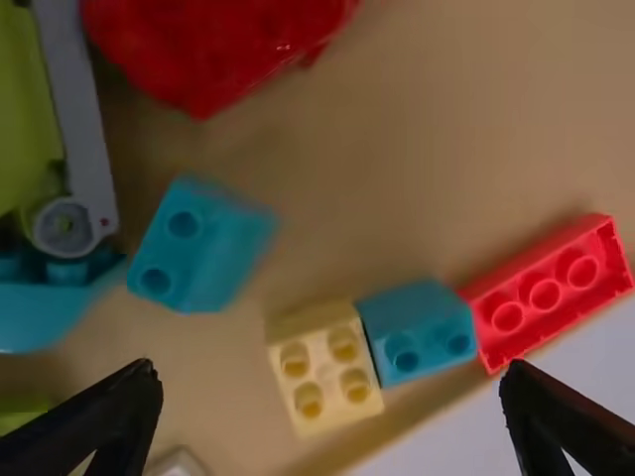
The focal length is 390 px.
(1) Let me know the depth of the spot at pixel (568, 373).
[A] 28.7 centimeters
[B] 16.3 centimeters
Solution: B
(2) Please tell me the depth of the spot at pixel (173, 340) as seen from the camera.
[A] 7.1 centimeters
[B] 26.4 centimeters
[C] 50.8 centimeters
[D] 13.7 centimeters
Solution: D
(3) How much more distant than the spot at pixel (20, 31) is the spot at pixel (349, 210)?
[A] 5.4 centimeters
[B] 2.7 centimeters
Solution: A
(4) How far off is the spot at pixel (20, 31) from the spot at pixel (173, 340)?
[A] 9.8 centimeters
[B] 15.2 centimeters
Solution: A
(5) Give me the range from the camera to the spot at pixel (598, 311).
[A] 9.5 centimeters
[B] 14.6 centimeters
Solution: B
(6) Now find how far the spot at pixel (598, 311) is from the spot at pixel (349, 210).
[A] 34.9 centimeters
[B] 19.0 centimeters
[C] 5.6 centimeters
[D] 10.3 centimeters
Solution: D
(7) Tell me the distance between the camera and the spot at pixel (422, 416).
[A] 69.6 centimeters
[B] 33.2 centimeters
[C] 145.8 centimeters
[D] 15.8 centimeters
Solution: D
